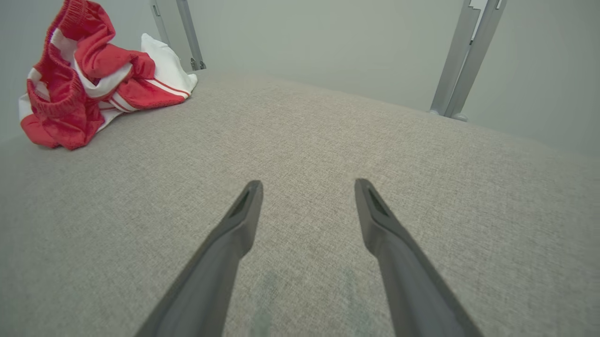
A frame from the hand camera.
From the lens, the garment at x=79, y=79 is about 28 centimeters away.
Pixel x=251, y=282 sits 14 centimeters from the camera.
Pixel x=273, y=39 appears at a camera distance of 76 centimeters.
